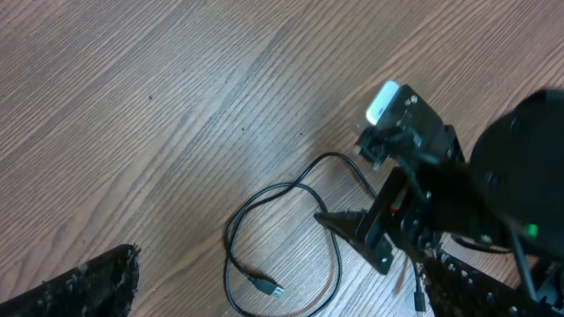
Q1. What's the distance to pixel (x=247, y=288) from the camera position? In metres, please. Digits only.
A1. 0.359

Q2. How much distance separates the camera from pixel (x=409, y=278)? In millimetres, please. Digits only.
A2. 392

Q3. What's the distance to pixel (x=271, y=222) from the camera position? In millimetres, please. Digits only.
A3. 365

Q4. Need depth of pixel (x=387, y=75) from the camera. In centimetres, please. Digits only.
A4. 39.1

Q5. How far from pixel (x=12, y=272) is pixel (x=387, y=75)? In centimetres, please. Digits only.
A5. 49.4

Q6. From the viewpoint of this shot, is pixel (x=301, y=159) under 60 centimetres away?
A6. yes

